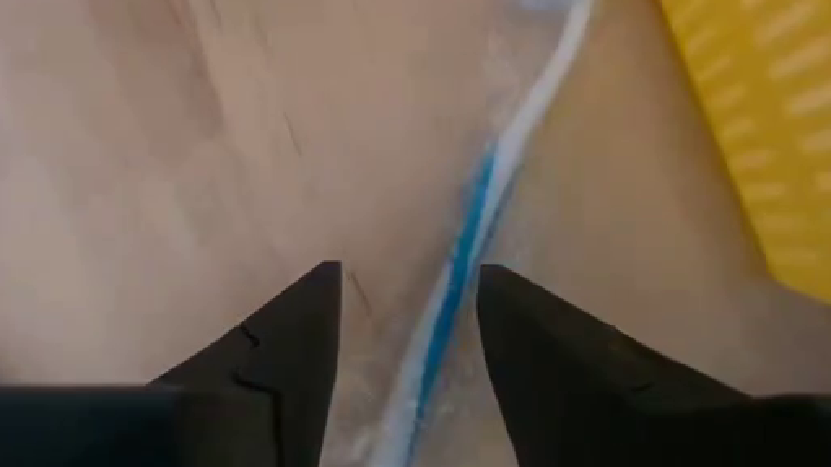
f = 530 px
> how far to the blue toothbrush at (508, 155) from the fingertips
39 mm
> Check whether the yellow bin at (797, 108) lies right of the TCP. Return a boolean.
true
